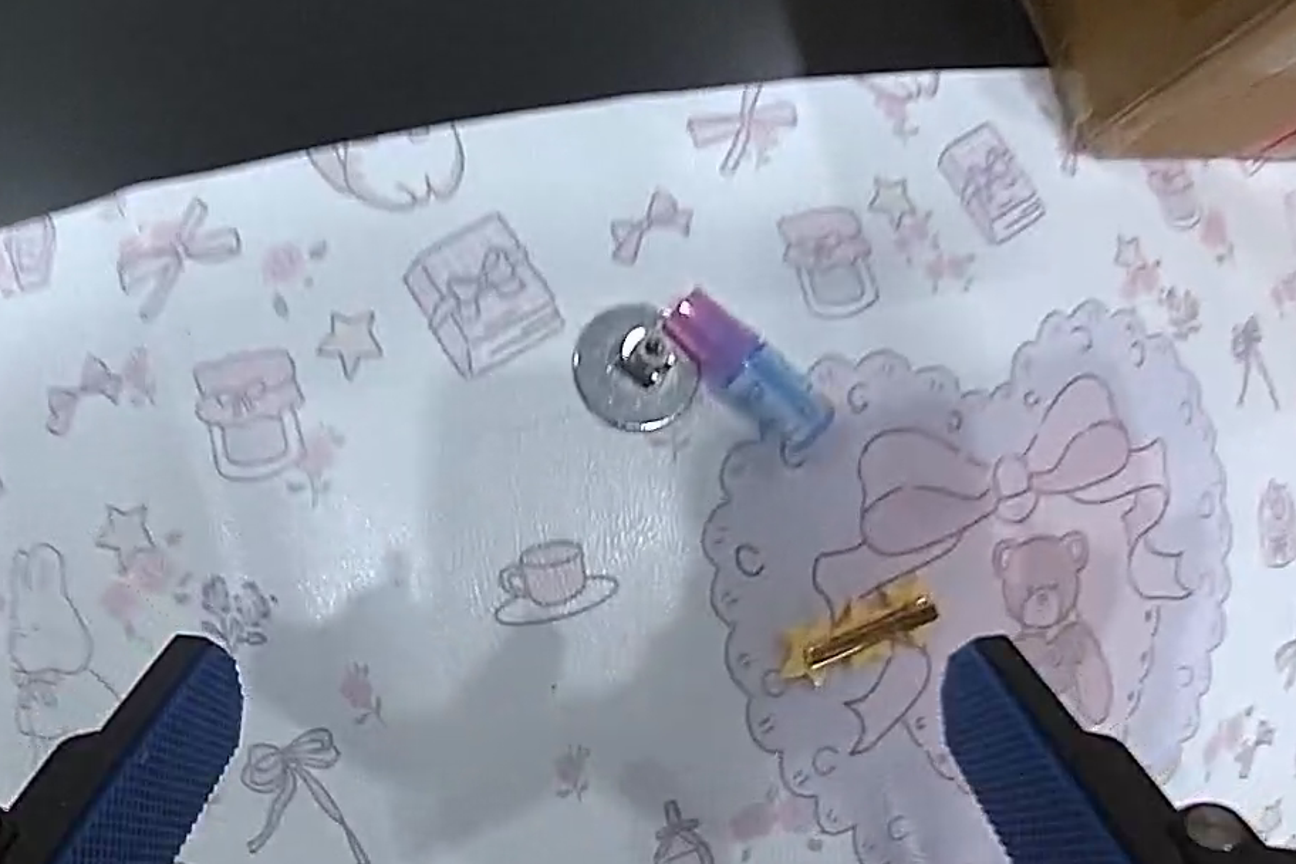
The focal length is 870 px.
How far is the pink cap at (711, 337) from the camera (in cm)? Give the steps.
Actual size ≈ 2.6 cm
Edge pixels: (675, 301), (741, 367)
Apparent size = √((741 − 675)² + (367 − 301)²) = 93 px
Depth = focal length × actual size / apparent size = 870 × 2.6 / 93 = 24.3 cm
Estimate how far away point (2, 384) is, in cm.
21.6
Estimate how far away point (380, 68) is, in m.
0.25
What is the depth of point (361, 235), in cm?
24.2
